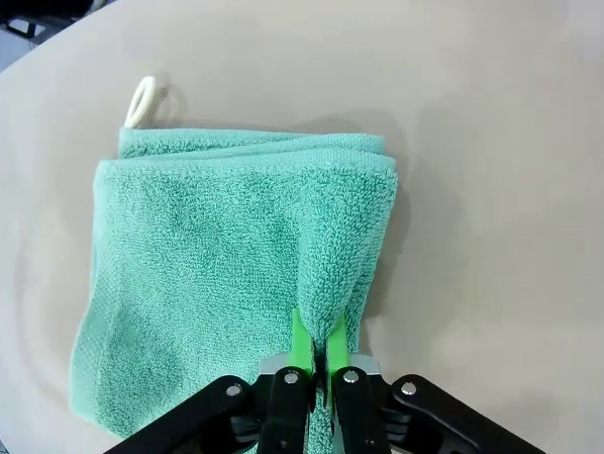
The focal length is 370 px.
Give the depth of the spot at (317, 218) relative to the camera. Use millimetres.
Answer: 129 millimetres.
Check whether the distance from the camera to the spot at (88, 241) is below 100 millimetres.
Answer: No.
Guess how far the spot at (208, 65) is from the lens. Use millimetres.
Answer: 178 millimetres.
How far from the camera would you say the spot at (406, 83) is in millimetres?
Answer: 146 millimetres.
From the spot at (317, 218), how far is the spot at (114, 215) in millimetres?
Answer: 106 millimetres.
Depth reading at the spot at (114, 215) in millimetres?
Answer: 167 millimetres.
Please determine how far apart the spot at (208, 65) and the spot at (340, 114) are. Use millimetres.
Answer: 79 millimetres.
